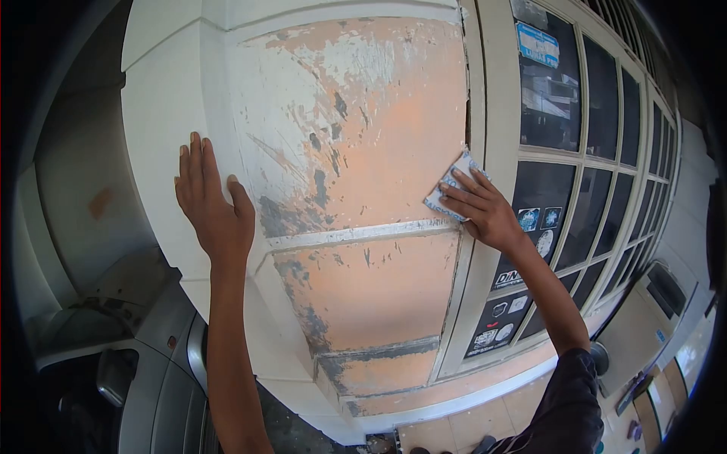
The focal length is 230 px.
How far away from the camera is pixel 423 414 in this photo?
38.48 inches

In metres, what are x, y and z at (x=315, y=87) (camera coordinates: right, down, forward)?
(-0.068, -0.185, 0.238)

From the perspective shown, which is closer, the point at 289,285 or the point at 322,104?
the point at 322,104

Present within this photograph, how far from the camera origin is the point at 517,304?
1.849ft

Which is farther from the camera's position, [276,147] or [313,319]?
[313,319]

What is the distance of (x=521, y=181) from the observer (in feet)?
6.982

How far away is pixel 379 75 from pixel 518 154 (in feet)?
0.856

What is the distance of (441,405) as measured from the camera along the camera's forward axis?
93.3 cm

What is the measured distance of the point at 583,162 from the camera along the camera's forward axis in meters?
0.335

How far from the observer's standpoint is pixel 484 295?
493 mm

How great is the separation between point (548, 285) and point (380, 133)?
0.331 meters

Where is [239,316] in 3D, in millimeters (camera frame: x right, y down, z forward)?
(-153, 93, 230)

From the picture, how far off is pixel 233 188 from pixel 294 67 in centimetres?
16.7

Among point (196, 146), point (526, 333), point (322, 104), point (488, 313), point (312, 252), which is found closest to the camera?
point (196, 146)

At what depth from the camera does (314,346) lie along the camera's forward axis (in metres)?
0.501

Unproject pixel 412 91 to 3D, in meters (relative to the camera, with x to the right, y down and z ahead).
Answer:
(0.054, -0.186, 0.253)

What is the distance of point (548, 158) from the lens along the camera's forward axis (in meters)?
0.333

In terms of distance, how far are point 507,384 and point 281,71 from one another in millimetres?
1590

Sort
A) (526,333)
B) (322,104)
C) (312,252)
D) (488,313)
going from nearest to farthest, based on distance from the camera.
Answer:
(322,104), (312,252), (488,313), (526,333)

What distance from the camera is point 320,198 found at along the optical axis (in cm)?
31.8

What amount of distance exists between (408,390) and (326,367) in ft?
1.212

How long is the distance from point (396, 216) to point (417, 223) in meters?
0.047

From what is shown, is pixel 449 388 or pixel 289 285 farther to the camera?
pixel 449 388
